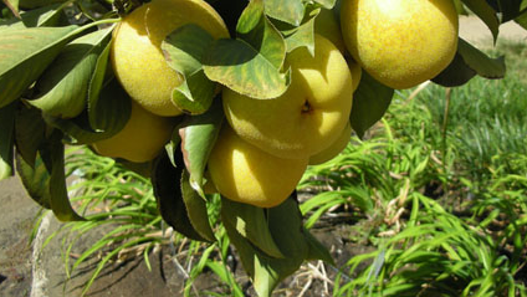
| the yellow pear near <297, 106> est. width (centimetres) | 7 |
